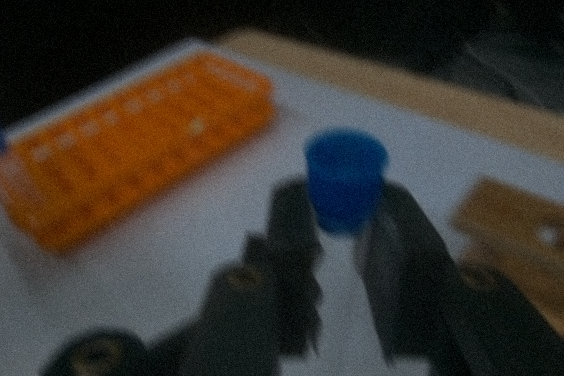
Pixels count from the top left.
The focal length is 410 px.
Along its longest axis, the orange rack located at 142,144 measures 9.5 in.
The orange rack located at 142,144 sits 13.7 in from the camera.
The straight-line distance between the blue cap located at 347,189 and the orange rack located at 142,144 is 12.3 in.
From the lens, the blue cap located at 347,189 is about 2.7 in away.
